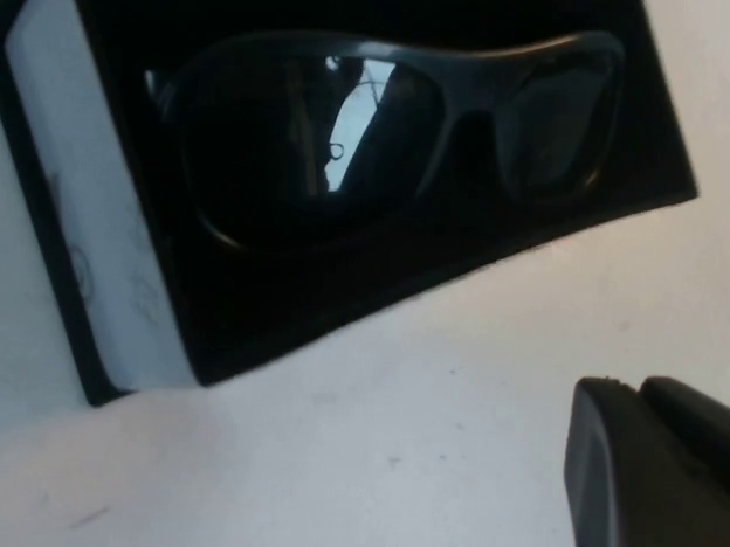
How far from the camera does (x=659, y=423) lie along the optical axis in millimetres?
94

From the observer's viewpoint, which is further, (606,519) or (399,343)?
(399,343)

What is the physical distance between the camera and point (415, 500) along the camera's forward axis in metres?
0.167

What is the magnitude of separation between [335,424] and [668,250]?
0.133 meters

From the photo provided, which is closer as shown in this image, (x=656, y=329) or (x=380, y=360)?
(x=380, y=360)

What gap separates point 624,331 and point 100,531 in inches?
6.09

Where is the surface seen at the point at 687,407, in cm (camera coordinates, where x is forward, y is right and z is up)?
(9.8, 4.4, -1.9)

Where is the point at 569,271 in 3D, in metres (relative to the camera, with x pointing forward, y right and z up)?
(0.203, 0.058, 0.000)

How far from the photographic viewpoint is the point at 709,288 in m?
0.239

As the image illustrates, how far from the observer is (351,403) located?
0.161 meters

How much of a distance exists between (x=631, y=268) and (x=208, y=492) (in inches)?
5.66

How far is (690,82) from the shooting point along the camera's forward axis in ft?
0.799

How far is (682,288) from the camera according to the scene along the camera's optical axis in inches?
9.11

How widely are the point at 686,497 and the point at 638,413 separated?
0.023m

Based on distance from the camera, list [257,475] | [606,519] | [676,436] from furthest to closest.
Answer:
[257,475], [676,436], [606,519]

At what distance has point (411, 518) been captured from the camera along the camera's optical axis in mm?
165

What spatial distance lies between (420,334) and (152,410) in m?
0.066

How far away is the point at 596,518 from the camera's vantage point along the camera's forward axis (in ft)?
0.232

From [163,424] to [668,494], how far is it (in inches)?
3.83

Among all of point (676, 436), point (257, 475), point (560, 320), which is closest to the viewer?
point (676, 436)

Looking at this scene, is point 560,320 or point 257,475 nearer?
point 257,475

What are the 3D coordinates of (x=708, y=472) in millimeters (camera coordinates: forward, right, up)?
(83, 40, -23)

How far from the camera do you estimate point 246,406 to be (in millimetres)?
149
